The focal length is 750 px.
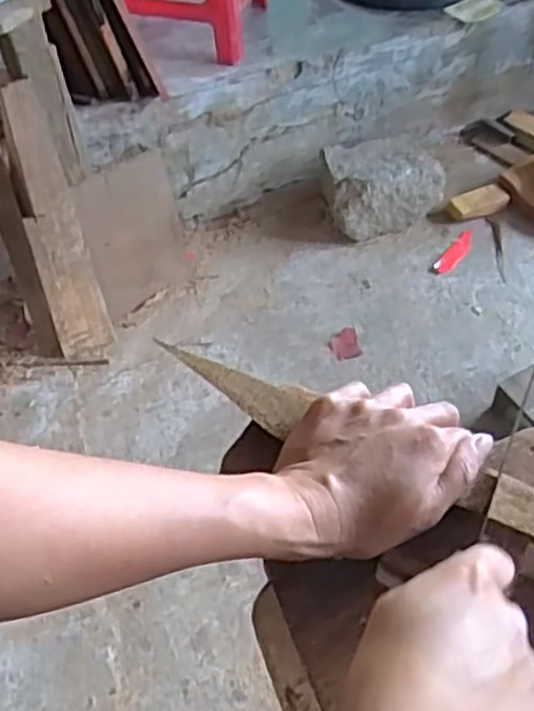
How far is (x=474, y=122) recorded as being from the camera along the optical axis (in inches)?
79.33

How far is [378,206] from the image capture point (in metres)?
1.740

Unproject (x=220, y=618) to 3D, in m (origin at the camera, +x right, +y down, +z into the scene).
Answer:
(-0.077, 0.443, 1.274)

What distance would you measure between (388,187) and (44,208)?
77.5 centimetres

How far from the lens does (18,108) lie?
1305 millimetres

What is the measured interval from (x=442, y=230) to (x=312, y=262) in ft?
1.111

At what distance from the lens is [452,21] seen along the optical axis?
179.9 centimetres

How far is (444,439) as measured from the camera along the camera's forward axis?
0.410m

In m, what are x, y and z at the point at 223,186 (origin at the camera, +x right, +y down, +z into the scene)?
(-0.105, -0.413, 1.818)

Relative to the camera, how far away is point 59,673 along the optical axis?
1220 millimetres

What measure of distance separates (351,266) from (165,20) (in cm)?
69.7

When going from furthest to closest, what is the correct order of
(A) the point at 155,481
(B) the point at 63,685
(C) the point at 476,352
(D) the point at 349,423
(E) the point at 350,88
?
(E) the point at 350,88, (C) the point at 476,352, (B) the point at 63,685, (D) the point at 349,423, (A) the point at 155,481

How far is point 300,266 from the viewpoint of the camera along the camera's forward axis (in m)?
1.760

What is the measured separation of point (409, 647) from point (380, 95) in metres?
1.708

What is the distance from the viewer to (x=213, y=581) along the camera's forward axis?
51.78 inches

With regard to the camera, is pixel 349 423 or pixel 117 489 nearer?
pixel 117 489

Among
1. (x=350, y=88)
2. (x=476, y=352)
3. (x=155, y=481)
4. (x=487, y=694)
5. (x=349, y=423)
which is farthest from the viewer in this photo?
(x=350, y=88)

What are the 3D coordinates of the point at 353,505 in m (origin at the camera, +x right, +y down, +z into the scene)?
(0.045, 0.077, 0.387)

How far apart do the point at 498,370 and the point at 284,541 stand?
1.286 metres

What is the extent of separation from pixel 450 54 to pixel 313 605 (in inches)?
67.69

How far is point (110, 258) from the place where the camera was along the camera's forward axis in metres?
1.528

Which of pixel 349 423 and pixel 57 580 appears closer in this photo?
pixel 57 580

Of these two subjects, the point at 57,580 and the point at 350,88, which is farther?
the point at 350,88
